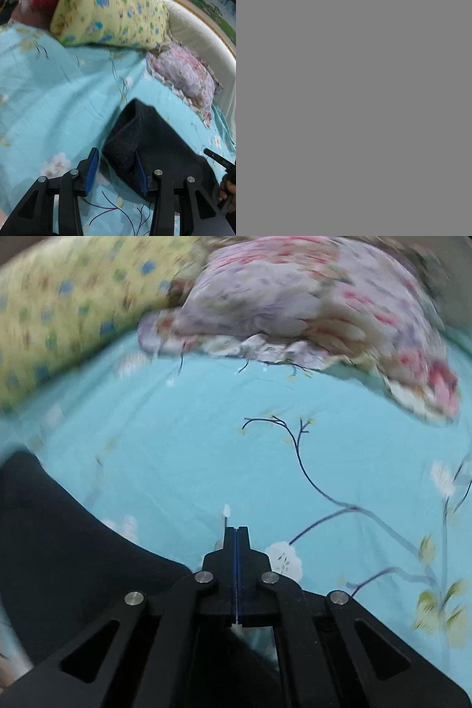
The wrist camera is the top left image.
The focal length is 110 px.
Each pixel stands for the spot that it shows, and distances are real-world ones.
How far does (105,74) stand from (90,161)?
18.8 centimetres

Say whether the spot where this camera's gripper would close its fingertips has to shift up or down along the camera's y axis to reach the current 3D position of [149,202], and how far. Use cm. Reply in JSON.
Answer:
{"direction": "down", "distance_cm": 9.3}

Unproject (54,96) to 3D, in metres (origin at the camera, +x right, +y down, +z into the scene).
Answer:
(-0.090, -0.031, 0.139)

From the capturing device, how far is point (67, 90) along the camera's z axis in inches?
6.01

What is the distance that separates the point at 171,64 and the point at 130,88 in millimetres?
275

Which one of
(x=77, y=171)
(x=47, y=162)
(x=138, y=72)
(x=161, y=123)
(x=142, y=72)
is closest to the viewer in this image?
(x=77, y=171)

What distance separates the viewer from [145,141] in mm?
149

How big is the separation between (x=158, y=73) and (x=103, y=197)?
1.364ft

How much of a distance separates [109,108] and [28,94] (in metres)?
0.13

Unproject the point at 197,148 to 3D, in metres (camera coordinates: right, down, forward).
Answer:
(0.266, 0.097, 0.293)

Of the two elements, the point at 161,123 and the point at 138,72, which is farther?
the point at 138,72

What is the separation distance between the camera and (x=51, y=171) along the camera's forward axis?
10.1cm

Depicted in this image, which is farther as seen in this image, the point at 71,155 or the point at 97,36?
the point at 97,36

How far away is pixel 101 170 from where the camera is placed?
132 mm

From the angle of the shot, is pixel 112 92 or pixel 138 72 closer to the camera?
pixel 112 92

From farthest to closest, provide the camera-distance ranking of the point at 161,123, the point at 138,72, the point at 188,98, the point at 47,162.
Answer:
1. the point at 188,98
2. the point at 138,72
3. the point at 161,123
4. the point at 47,162

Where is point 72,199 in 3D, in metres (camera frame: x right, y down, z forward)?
(-0.027, 0.047, 0.049)

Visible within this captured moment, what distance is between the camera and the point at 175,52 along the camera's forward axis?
1.264 ft

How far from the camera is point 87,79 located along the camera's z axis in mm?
185

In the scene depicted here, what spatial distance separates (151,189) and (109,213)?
0.308 ft

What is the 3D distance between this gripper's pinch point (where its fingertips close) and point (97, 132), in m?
0.04

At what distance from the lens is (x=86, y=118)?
158 mm

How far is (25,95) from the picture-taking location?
10.9cm

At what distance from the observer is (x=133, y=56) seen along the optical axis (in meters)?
0.34

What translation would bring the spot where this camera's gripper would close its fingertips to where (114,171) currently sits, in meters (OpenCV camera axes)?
(-0.002, 0.033, 0.010)

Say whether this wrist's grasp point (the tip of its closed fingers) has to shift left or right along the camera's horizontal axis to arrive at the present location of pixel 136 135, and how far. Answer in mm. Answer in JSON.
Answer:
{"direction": "right", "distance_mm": 25}

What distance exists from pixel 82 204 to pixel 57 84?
0.549ft
